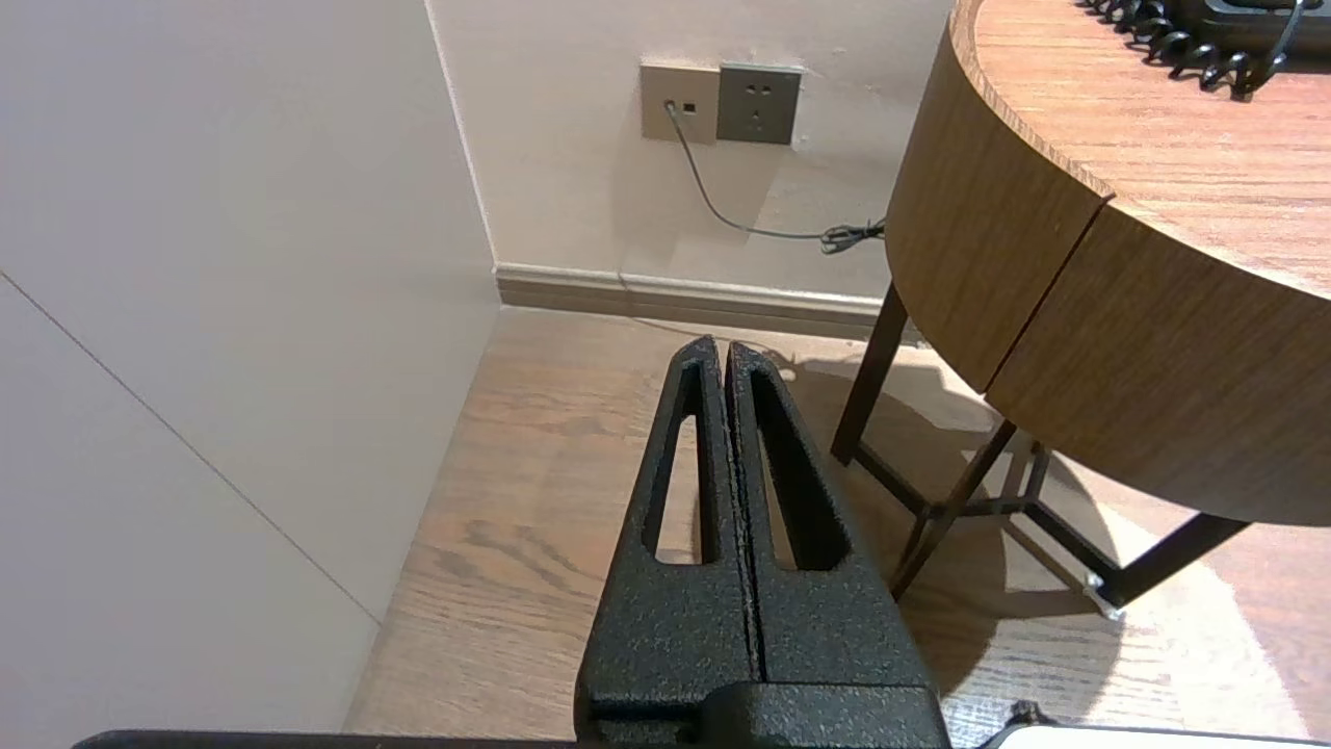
The photo places the socket at (760, 89) at a depth of 28.3 inches.
Width-wise, the socket at (760, 89) comes in at 3.2 inches.
